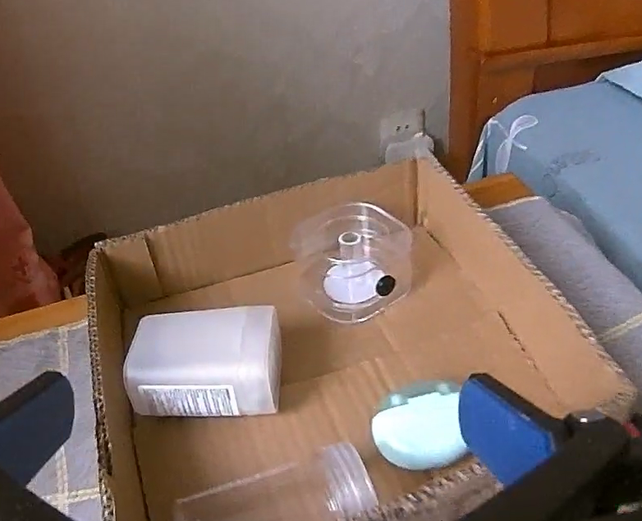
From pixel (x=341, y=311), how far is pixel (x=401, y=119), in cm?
Estimated: 71.5 cm.
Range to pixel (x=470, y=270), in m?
Around 0.420 m.
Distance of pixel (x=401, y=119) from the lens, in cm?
It's about 106.0 cm away.
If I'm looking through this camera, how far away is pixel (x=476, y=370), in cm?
About 36.8 cm.
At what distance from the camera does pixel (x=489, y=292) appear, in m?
Approximately 0.401 m.
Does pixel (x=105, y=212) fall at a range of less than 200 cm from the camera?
yes
